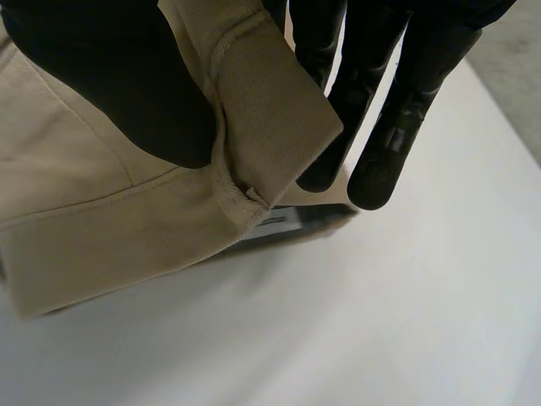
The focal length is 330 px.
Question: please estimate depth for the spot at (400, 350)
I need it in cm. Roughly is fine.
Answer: 33 centimeters

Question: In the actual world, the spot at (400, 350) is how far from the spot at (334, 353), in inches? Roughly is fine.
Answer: 3 inches

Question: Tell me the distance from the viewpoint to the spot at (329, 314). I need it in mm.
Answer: 320 millimeters

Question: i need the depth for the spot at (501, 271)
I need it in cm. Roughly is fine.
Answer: 43 centimeters

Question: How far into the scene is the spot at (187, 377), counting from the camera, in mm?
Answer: 260 millimeters

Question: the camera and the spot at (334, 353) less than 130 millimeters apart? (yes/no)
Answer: no

